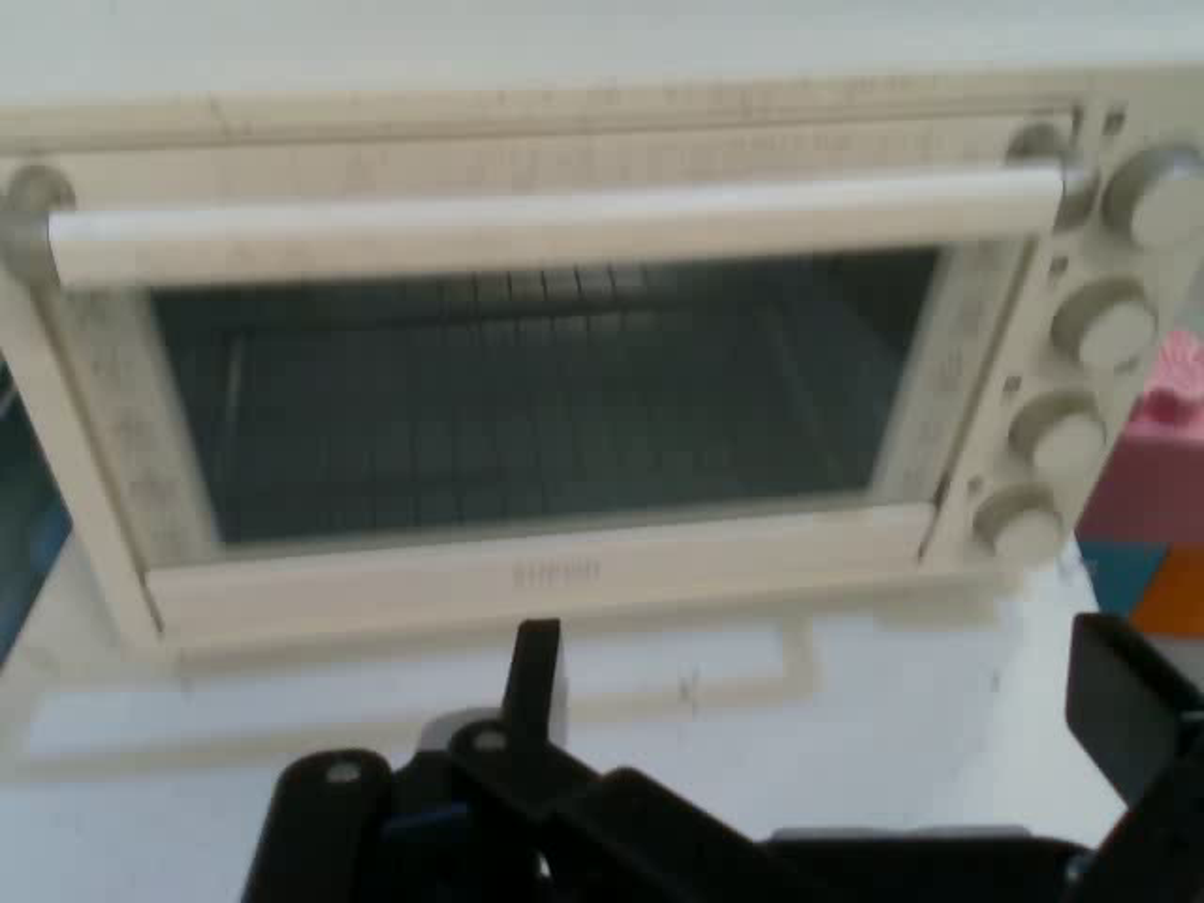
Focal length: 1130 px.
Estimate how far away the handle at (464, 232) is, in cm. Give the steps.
True size ≈ 32.9 cm
Edge pixels: (54, 252), (1055, 204)
Apparent size = √((1055 - 54)² + (252 - 204)²) = 1002 px
Depth = focal length × true size / apparent size = 1130 × 32.9 / 1002 = 37.1 cm
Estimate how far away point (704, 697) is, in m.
0.59
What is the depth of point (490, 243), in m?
0.38
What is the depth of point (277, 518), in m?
0.55
